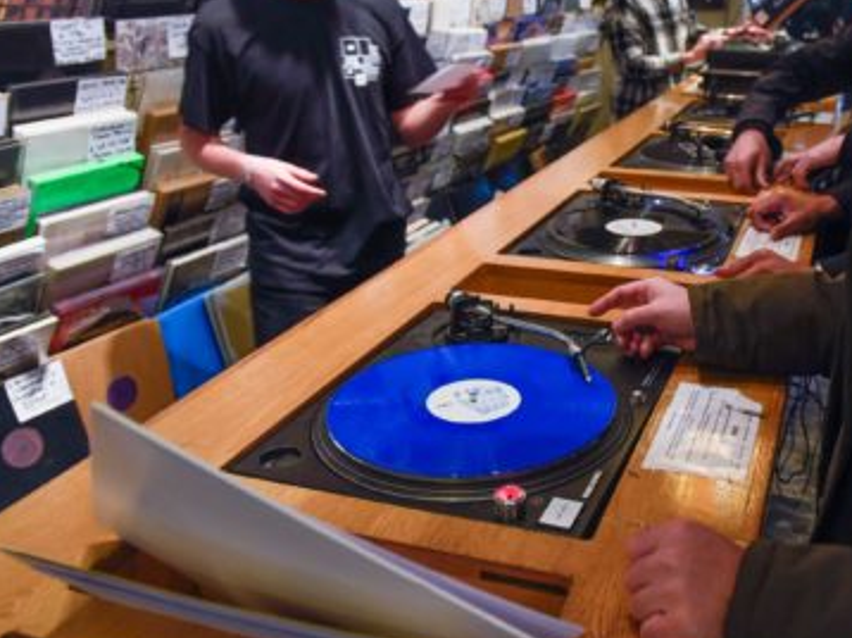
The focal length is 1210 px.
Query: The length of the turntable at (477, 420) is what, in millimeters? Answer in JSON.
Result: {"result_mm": 451}
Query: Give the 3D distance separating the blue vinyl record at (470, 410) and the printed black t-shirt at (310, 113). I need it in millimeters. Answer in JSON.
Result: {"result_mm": 1210}
